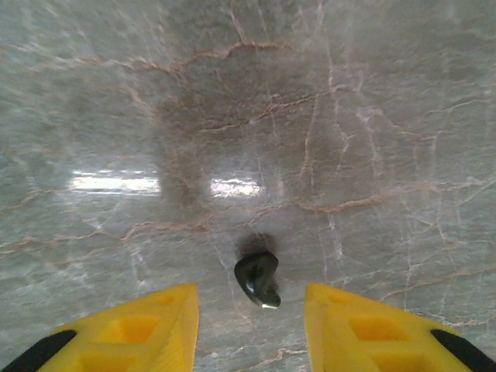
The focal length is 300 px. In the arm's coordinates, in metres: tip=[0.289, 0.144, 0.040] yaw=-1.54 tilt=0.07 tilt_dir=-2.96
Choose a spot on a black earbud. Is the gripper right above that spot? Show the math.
Black earbud: at (257, 280)
Spot straight below the gripper: (251, 251)
Offset right in the image ≈ 0.002 m
Offset up in the image ≈ -0.007 m
Image right, in the arm's axes = (cos(yaw), sin(yaw)) = (cos(-1.54), sin(-1.54)) = (0.031, -1.000)
Image up, in the arm's axes = (-sin(yaw), cos(yaw)) = (1.000, 0.031)
Move = offset right * image right + offset up * image up = 0.002 * (0.031, -1.000) + (-0.007) * (1.000, 0.031) = (-0.007, -0.002) m
Goal = tip + move = (0.289, 0.144) + (-0.007, -0.002) = (0.282, 0.142) m
Length of the move = sqrt((-0.007)^2 + (-0.002)^2) = 0.007 m
Lined up (within 0.02 m)? 0.007 < 0.02, so yes
